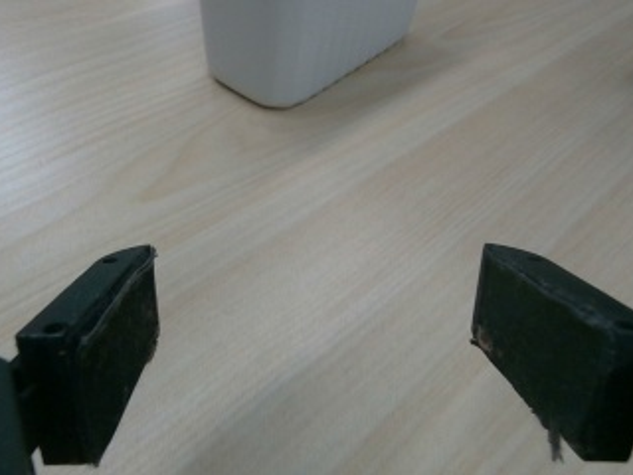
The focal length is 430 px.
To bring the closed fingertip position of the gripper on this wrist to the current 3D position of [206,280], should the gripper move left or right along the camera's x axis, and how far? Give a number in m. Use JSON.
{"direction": "left", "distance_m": 0.045}

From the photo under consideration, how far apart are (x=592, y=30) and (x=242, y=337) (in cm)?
36.8

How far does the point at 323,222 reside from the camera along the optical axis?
0.644 ft

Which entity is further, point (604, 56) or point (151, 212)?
point (604, 56)

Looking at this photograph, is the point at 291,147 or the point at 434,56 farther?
the point at 434,56

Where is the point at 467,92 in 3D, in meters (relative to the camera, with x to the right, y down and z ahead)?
(0.094, -0.091, 0.277)

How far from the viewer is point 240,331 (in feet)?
0.518

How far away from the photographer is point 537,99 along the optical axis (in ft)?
0.919

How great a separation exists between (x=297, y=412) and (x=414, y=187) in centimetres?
12.4

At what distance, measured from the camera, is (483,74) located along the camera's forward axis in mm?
293

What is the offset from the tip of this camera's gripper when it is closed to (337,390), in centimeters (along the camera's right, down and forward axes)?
(0.6, 4.6, 3.6)

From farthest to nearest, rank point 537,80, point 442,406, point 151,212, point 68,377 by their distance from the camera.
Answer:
point 537,80, point 151,212, point 442,406, point 68,377

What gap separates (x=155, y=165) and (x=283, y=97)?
0.077 metres

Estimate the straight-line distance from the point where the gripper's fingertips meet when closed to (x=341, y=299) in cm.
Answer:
6.1

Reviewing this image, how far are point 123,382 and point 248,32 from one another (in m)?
0.183

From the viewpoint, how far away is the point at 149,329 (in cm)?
9.2

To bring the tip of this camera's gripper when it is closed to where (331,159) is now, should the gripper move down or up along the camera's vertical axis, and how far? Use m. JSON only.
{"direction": "up", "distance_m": 0.048}

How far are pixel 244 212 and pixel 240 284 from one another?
0.038 meters

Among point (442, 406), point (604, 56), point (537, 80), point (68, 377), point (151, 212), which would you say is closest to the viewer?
point (68, 377)

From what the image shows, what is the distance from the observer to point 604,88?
0.979 ft

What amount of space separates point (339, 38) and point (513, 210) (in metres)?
0.126

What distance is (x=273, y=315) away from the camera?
0.164m

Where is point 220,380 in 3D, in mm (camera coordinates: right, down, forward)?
(-33, 49, 146)

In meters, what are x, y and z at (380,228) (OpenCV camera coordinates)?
(0.029, -0.004, 0.198)

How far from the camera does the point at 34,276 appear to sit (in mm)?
161

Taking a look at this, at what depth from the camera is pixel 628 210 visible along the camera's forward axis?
225 millimetres

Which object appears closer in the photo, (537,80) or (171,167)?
(171,167)
